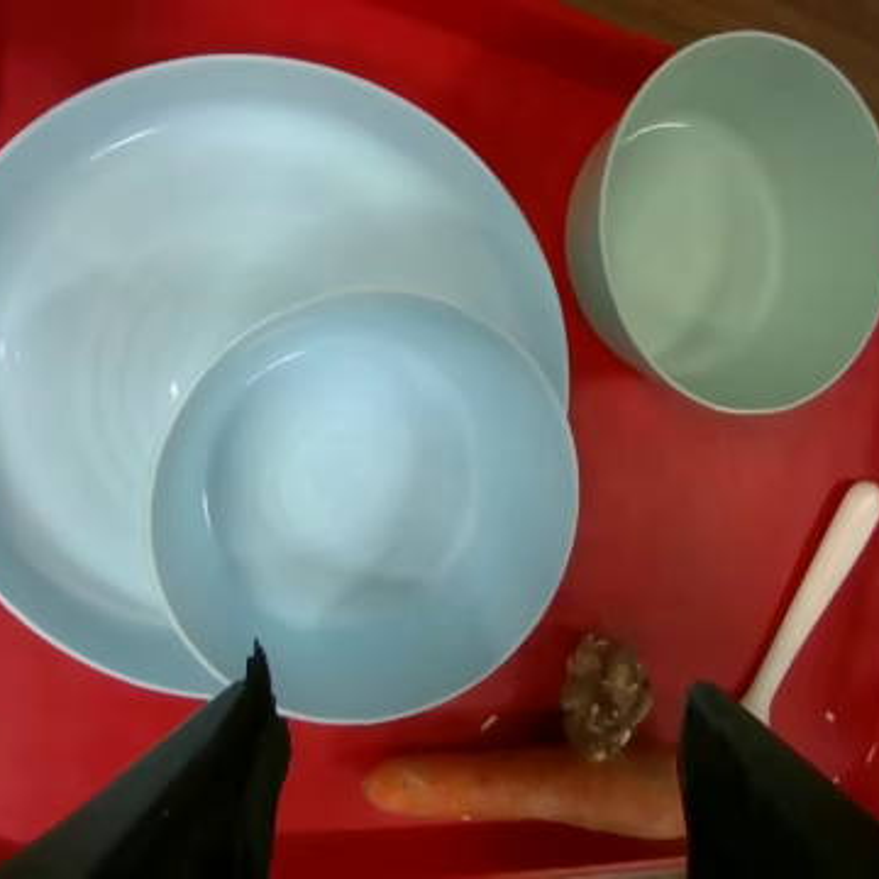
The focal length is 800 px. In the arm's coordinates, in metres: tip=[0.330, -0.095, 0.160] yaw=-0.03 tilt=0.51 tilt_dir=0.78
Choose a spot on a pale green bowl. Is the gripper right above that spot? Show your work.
Pale green bowl: at (738, 223)
Spot straight below the gripper: (284, 497)
Error right in the image ~ 0.173 m
Error up in the image ~ 0.099 m
Image right, in the arm's axes = (cos(yaw), sin(yaw)) = (cos(-0.03), sin(-0.03)) = (1.000, -0.030)
Image up, in the arm's axes = (-sin(yaw), cos(yaw)) = (0.030, 1.000)
Move = error right * image right + error up * image up = 0.173 * (1.000, -0.030) + 0.099 * (0.030, 1.000) = (0.176, 0.094) m
Target = tip + move = (0.330, -0.095) + (0.176, 0.094) = (0.506, -0.001) m
Distance to move = sqrt(0.176**2 + 0.094**2) = 0.200 m
Lined up (within 0.02 m)? 0.200 >= 0.02, so no
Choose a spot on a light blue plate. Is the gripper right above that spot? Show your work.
Light blue plate: at (67, 318)
Spot straight below the gripper: (284, 497)
Error right in the image ~ -0.061 m
Error up in the image ~ 0.055 m
Image right, in the arm's axes = (cos(yaw), sin(yaw)) = (cos(-0.03), sin(-0.03)) = (1.000, -0.030)
Image up, in the arm's axes = (-sin(yaw), cos(yaw)) = (0.030, 1.000)
Move = error right * image right + error up * image up = -0.061 * (1.000, -0.030) + 0.055 * (0.030, 1.000) = (-0.059, 0.057) m
Target = tip + move = (0.330, -0.095) + (-0.059, 0.057) = (0.271, -0.038) m
Distance to move = sqrt((-0.059)**2 + 0.057**2) = 0.082 m
Lined up (within 0.02 m)? 0.082 >= 0.02, so no
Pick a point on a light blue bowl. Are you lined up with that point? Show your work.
Light blue bowl: at (365, 501)
Spot straight below the gripper: (284, 497)
Error right in the image ~ 0.026 m
Error up in the image ~ -0.002 m
Image right, in the arm's axes = (cos(yaw), sin(yaw)) = (cos(-0.03), sin(-0.03)) = (1.000, -0.030)
Image up, in the arm's axes = (-sin(yaw), cos(yaw)) = (0.030, 1.000)
Move = error right * image right + error up * image up = 0.026 * (1.000, -0.030) + (-0.002) * (0.030, 1.000) = (0.026, -0.003) m
Target = tip + move = (0.330, -0.095) + (0.026, -0.003) = (0.356, -0.098) m
Distance to move = sqrt(0.026**2 + (-0.003)**2) = 0.026 m
Lined up (within 0.02 m)? 0.026 >= 0.02, so no
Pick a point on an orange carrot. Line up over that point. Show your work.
Orange carrot: at (521, 787)
Spot straight below the gripper: (284, 497)
Error right in the image ~ 0.078 m
Error up in the image ~ -0.105 m
Image right, in the arm's axes = (cos(yaw), sin(yaw)) = (cos(-0.03), sin(-0.03)) = (1.000, -0.030)
Image up, in the arm's axes = (-sin(yaw), cos(yaw)) = (0.030, 1.000)
Move = error right * image right + error up * image up = 0.078 * (1.000, -0.030) + (-0.105) * (0.030, 1.000) = (0.075, -0.107) m
Target = tip + move = (0.330, -0.095) + (0.075, -0.107) = (0.405, -0.202) m
Distance to move = sqrt(0.075**2 + (-0.107)**2) = 0.131 m
Lined up to begin with (within 0.02 m)? 0.131 >= 0.02, so no
